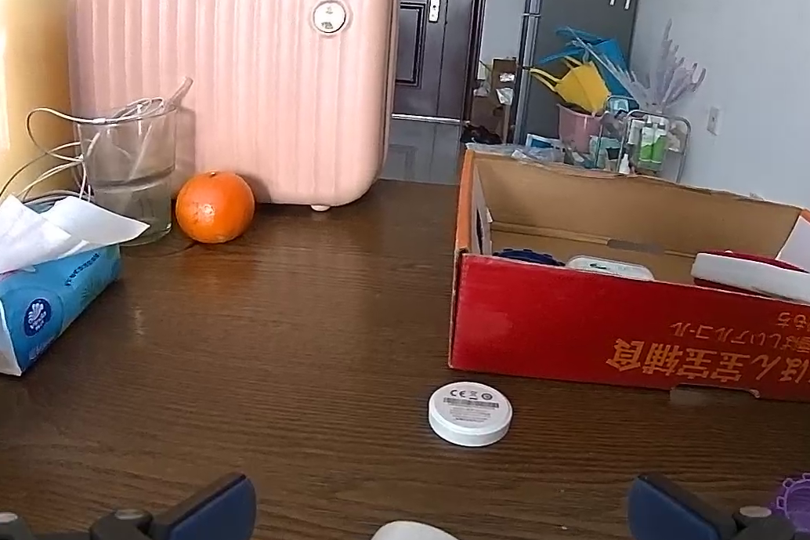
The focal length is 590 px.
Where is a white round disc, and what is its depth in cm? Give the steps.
Position in the image: (471, 412)
Edges: (428, 414), (512, 414)
Size in the image = 512 - 428 = 84 px
Physical size ≈ 4.1 cm
Distance from the camera = focal length · physical size / size in the image = 590 · 4.1 / 84 = 28.8 cm
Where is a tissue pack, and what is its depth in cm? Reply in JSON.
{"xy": [16, 297], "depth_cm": 26.3}
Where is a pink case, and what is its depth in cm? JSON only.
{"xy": [236, 70], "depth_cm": 43.0}
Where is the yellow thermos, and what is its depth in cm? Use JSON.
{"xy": [20, 62], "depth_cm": 41.6}
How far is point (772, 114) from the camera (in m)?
1.330
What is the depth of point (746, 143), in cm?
147.9
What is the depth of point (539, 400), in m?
0.308
